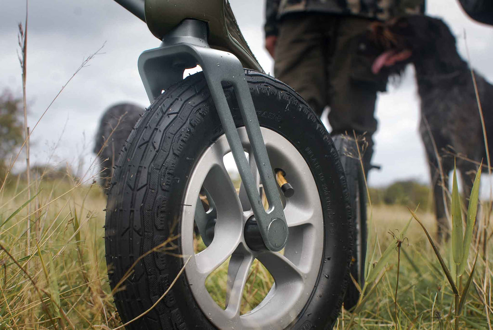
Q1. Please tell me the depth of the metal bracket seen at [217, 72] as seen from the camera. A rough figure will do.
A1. About 74 cm

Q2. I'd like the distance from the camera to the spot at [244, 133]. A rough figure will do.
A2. About 78 cm

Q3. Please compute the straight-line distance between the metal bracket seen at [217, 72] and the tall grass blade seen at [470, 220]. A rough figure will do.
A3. About 34 cm

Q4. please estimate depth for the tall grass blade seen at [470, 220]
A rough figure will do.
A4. About 77 cm

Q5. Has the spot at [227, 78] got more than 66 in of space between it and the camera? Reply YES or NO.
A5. NO

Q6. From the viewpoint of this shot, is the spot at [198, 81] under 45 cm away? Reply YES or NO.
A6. NO

